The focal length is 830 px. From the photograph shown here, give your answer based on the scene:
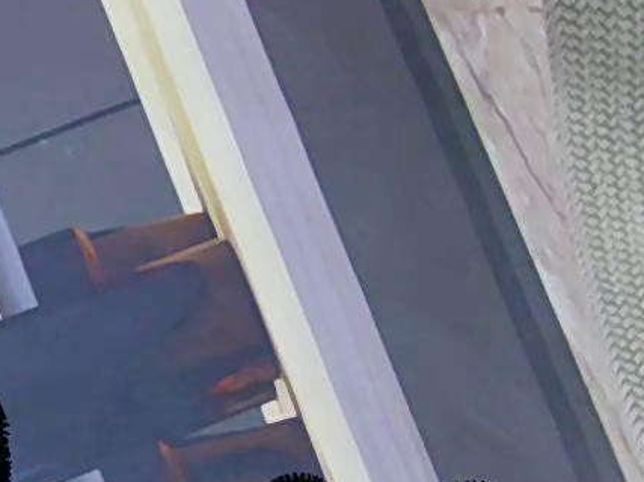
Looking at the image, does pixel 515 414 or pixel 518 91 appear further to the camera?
pixel 515 414

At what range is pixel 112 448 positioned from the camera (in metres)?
0.385

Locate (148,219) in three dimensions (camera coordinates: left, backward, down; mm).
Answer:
(87, -412, -11)

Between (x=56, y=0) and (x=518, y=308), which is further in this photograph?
(x=518, y=308)

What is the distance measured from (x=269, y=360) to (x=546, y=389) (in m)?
0.140

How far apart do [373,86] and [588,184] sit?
0.529ft

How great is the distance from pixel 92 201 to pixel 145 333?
7.3 centimetres

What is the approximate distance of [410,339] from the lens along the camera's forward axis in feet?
1.430

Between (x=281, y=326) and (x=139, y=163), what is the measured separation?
10.9cm

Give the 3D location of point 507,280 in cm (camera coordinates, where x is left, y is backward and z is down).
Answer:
(-8.9, -45.4, 2.2)

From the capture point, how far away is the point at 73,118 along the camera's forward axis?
1.353 ft

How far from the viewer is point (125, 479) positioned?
0.383 metres

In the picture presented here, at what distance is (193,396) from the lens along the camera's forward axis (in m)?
0.401

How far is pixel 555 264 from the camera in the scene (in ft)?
1.422

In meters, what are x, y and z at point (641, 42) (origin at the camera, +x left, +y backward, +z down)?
(-0.094, -0.294, -0.060)

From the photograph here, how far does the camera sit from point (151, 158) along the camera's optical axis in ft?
1.372

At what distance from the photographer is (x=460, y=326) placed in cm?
44.4

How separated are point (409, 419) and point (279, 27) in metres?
0.210

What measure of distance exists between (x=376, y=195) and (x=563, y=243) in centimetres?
8.8

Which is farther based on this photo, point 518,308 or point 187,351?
point 518,308

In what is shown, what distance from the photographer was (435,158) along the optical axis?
0.456 meters
